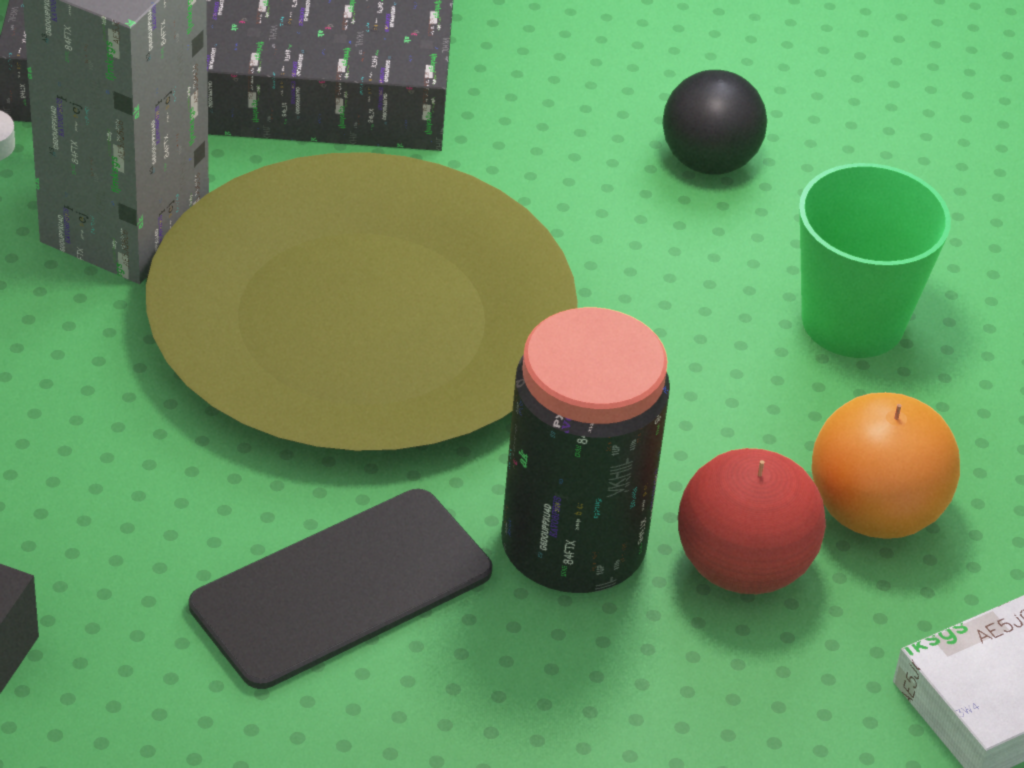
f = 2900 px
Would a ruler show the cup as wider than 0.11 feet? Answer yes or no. Yes.
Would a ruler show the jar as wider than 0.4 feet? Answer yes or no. No.
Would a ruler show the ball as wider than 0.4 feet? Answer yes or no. No.
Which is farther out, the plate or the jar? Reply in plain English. That's the plate.
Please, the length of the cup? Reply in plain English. My estimate is 0.4 feet.
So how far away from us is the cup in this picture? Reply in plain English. 5.8 feet from the camera.
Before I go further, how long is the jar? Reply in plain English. 0.5 feet or so.
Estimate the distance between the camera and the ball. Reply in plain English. 6.0 feet.
